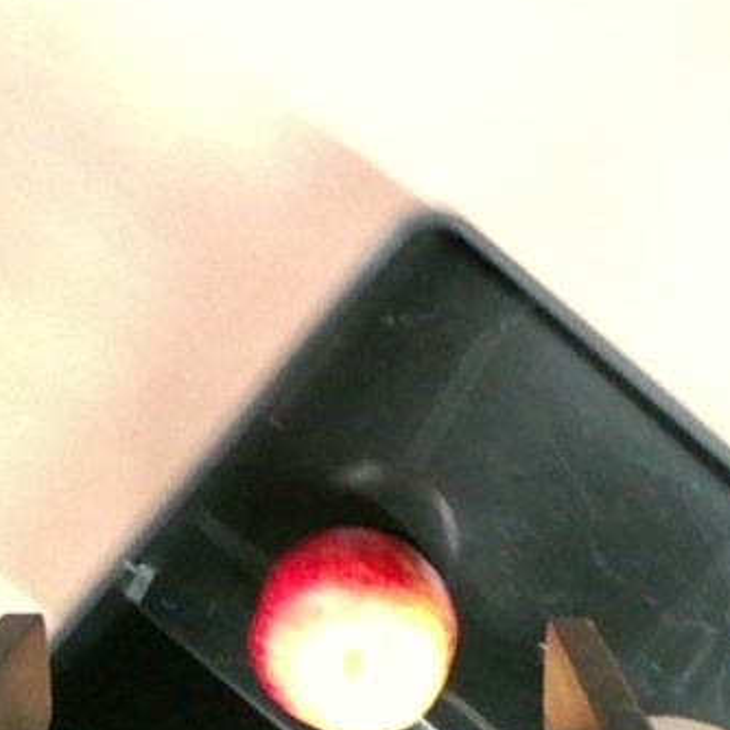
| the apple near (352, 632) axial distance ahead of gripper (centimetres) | 13 |
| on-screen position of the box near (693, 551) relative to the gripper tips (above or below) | above |
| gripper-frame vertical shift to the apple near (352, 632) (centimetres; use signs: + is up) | -5 |
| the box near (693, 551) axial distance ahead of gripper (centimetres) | 17 |
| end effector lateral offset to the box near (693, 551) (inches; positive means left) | -6 |
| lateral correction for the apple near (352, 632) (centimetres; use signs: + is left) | -1 |
